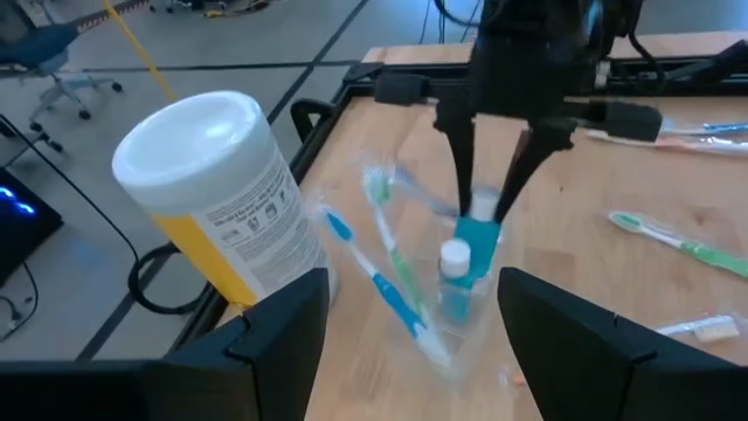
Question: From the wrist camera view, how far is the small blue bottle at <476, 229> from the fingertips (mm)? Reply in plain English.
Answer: The distance from the fingertips to the small blue bottle at <476, 229> is 196 mm.

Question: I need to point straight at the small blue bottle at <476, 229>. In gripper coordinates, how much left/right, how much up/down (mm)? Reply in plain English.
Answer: The alignment correction needed for the small blue bottle at <476, 229> in the tool frame is 66 mm to the right and 56 mm down.

